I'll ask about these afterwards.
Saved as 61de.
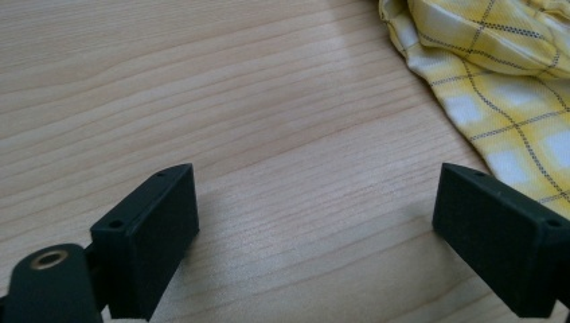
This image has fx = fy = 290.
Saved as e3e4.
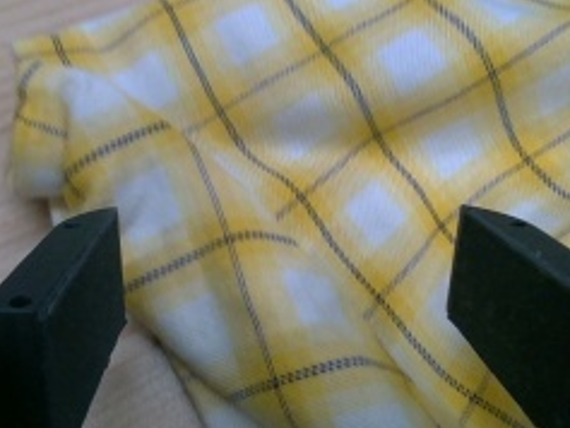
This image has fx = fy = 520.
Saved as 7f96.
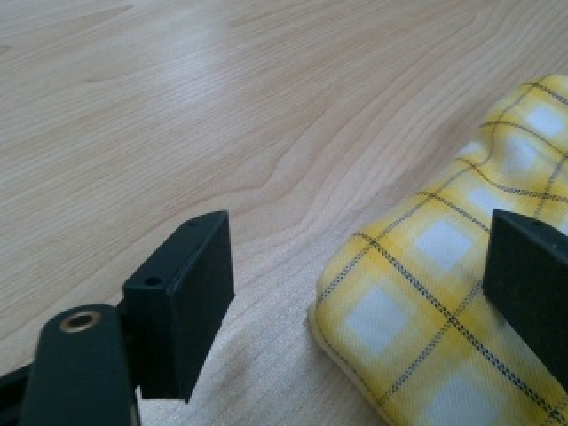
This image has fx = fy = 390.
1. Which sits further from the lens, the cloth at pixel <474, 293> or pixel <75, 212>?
pixel <75, 212>
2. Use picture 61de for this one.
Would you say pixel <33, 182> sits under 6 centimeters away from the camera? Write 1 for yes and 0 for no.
0
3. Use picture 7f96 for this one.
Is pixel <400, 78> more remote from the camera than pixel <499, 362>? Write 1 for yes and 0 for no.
1
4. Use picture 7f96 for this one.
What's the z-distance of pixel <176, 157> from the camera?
17.9 centimeters
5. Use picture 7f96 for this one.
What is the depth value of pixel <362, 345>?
10.4 centimeters
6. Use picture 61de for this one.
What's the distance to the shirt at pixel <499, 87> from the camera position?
12.7 centimeters
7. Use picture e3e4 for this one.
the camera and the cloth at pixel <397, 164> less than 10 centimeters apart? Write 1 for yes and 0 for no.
0
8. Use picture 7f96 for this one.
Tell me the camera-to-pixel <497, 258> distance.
8.6 centimeters
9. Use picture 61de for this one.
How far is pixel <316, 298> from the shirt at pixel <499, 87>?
11.8 centimeters
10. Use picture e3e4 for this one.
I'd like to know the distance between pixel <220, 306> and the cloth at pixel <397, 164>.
6.6 centimeters
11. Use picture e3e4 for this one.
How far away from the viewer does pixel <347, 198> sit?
13.5 centimeters
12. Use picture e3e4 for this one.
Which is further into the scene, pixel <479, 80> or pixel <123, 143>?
pixel <479, 80>
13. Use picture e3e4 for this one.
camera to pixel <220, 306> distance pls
10.7 centimeters
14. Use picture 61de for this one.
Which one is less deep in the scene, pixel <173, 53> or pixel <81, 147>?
pixel <81, 147>
